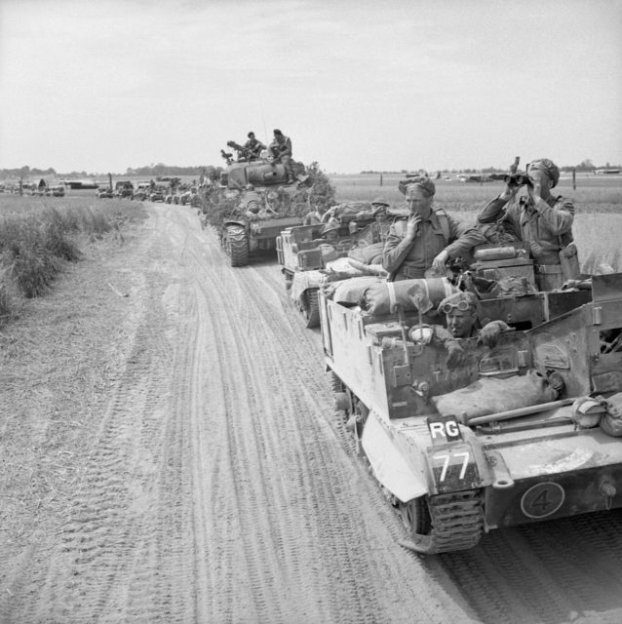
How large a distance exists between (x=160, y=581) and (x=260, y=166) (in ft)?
58.4

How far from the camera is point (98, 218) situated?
27281 mm

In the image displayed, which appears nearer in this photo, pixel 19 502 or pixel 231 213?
pixel 19 502

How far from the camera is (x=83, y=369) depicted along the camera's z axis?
1016 centimetres

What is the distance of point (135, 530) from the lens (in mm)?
6074

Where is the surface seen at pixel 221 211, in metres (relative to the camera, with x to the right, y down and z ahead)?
(-2.29, -2.59, 20.56)

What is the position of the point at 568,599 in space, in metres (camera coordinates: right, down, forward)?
(1.55, 1.73, 4.82)

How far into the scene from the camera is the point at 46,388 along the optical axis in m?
9.38

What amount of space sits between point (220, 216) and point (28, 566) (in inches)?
622

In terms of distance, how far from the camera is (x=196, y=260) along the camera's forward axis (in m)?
20.8

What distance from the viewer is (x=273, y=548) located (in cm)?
569

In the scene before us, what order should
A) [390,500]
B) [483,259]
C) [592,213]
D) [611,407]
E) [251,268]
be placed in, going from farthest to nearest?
[592,213] > [251,268] > [483,259] > [390,500] > [611,407]

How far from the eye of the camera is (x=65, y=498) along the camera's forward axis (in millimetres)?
6598

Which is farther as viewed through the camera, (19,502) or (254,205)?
(254,205)

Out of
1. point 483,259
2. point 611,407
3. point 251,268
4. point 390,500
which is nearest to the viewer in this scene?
point 611,407

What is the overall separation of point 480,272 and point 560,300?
0.80 metres

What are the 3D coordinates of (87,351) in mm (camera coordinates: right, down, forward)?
(-3079, 543, 11039)

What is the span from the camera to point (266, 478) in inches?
274

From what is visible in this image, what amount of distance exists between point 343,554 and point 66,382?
5.19 meters

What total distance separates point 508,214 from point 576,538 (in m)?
3.27

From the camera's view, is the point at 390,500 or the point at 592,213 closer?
the point at 390,500

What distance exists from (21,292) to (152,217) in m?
22.0

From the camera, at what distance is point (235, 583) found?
5.24m
